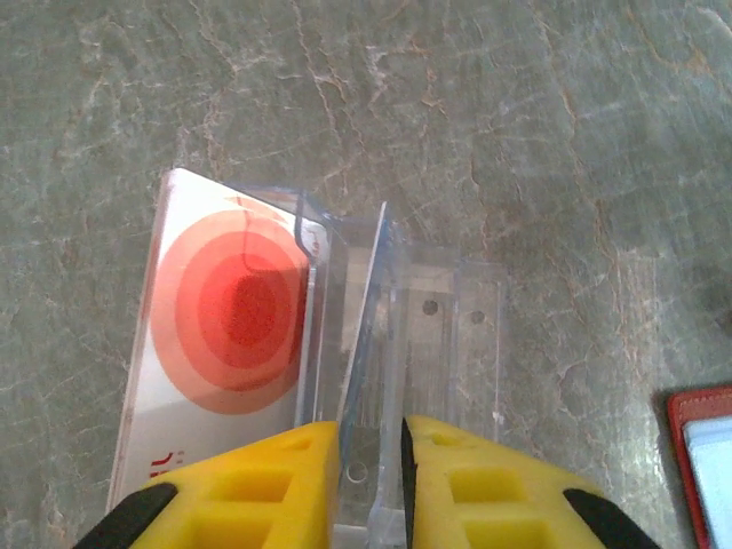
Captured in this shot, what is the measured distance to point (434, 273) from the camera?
21.1cm

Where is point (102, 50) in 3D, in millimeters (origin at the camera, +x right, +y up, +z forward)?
(-139, 121, 240)

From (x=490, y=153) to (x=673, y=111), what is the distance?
0.315 ft

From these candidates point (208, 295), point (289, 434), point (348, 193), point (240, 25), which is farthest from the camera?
point (240, 25)

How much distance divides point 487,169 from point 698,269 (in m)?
0.108

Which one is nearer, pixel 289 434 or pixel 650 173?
pixel 289 434

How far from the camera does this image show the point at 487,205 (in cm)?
21.8

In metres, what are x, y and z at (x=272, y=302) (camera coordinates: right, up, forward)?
(-0.024, -0.007, 0.124)

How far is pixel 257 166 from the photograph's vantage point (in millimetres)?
225

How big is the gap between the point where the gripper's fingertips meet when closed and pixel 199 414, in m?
0.041

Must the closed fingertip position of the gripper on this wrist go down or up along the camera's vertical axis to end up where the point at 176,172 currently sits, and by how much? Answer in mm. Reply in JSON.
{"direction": "up", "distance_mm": 59}

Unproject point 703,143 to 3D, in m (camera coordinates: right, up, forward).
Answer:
(0.170, 0.066, 0.221)

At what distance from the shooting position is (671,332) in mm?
204

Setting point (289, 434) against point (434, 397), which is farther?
point (434, 397)

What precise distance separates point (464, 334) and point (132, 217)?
171 mm

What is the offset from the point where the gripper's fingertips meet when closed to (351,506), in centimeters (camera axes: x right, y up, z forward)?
(-0.5, -6.2, 9.5)

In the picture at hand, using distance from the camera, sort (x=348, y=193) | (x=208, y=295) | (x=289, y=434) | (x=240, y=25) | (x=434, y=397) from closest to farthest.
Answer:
1. (x=289, y=434)
2. (x=208, y=295)
3. (x=434, y=397)
4. (x=348, y=193)
5. (x=240, y=25)

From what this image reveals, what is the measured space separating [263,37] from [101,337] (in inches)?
6.87

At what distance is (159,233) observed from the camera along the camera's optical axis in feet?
0.334

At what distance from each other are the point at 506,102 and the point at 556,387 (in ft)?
0.465

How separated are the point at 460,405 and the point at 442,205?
0.094m

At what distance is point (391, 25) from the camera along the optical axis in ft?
0.782

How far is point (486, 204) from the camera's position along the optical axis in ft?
0.715

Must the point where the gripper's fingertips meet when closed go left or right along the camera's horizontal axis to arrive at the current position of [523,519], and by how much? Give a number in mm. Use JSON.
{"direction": "right", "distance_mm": 20}

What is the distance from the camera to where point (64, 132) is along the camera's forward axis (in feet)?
0.760

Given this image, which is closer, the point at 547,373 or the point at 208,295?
the point at 208,295

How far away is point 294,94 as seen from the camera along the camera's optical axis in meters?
0.232
